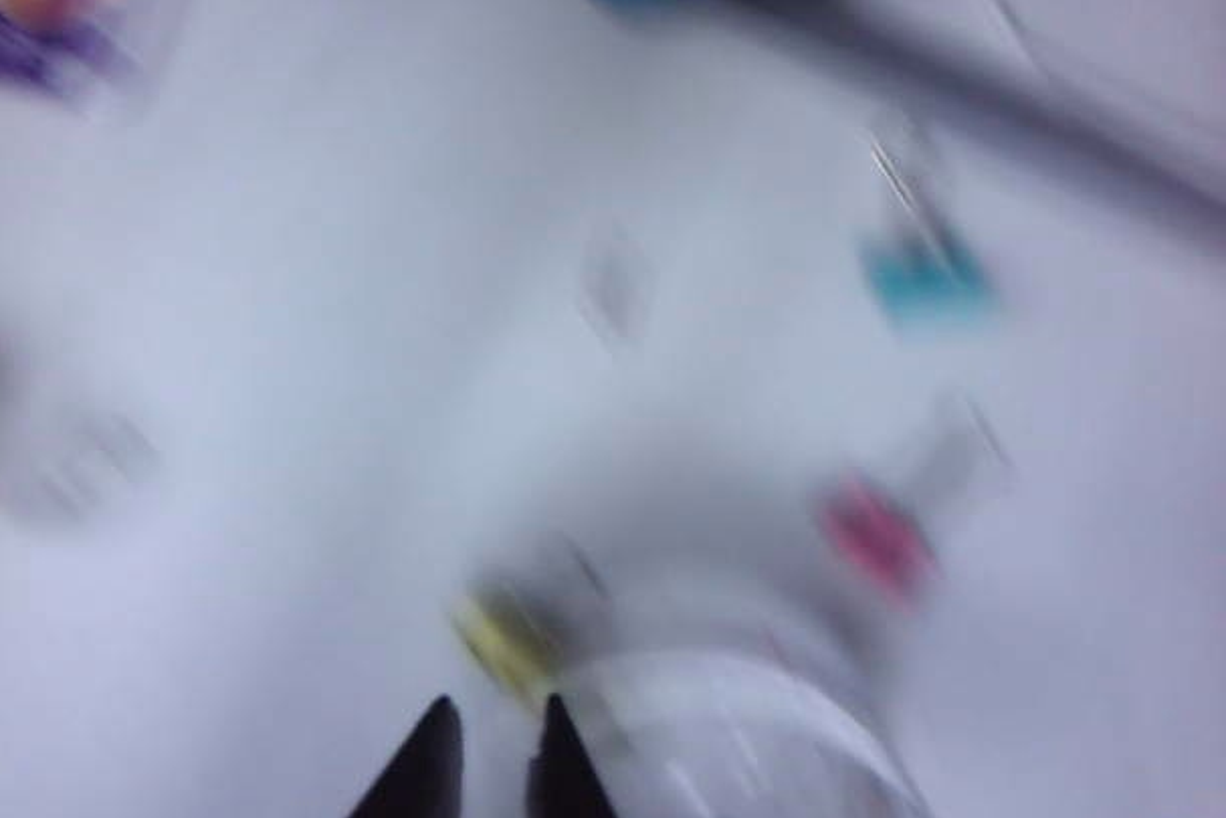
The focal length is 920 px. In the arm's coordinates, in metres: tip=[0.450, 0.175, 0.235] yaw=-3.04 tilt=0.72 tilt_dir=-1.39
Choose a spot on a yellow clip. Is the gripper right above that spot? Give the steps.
Yellow clip: at (509, 637)
Where the gripper would land: (603, 587)
Gap right in the picture ≈ -0.023 m
Gap up in the picture ≈ -0.012 m
Picture right, in the arm's axes = (cos(yaw), sin(yaw)) = (cos(-3.04), sin(-3.04)) = (-0.995, -0.101)
Picture up, in the arm's axes = (-sin(yaw), cos(yaw)) = (0.101, -0.995)
Move = gap right × picture right + gap up × picture up = -0.023 × (-0.995, -0.101) + (-0.012) × (0.101, -0.995) = (0.022, 0.014) m
Target = tip + move = (0.450, 0.175) + (0.022, 0.014) = (0.472, 0.189) m
Length of the move = √(0.022² + 0.014²) = 0.026 m
Lined up (within 0.02 m)? 0.026 ≥ 0.02, so no
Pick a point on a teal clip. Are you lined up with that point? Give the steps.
Teal clip: at (928, 279)
Where the gripper would land: (603, 587)
Gap right in the picture ≈ 0.083 m
Gap up in the picture ≈ 0.080 m
Picture right, in the arm's axes = (cos(yaw), sin(yaw)) = (cos(-3.04), sin(-3.04)) = (-0.995, -0.101)
Picture up, in the arm's axes = (-sin(yaw), cos(yaw)) = (0.101, -0.995)
Move = gap right × picture right + gap up × picture up = 0.083 × (-0.995, -0.101) + 0.080 × (0.101, -0.995) = (-0.075, -0.088) m
Target = tip + move = (0.450, 0.175) + (-0.075, -0.088) = (0.375, 0.087) m
Length of the move = √((-0.075)² + (-0.088)²) = 0.116 m
Lined up (within 0.02 m)? 0.116 ≥ 0.02, so no
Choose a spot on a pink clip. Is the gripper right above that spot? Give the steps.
Pink clip: at (875, 536)
Where the gripper would land: (603, 587)
Gap right in the picture ≈ 0.067 m
Gap up in the picture ≈ 0.015 m
Picture right, in the arm's axes = (cos(yaw), sin(yaw)) = (cos(-3.04), sin(-3.04)) = (-0.995, -0.101)
Picture up, in the arm's axes = (-sin(yaw), cos(yaw)) = (0.101, -0.995)
Move = gap right × picture right + gap up × picture up = 0.067 × (-0.995, -0.101) + 0.015 × (0.101, -0.995) = (-0.065, -0.022) m
Target = tip + move = (0.450, 0.175) + (-0.065, -0.022) = (0.385, 0.153) m
Length of the move = √((-0.065)² + (-0.022)²) = 0.069 m
Lined up (within 0.02 m)? 0.069 ≥ 0.02, so no
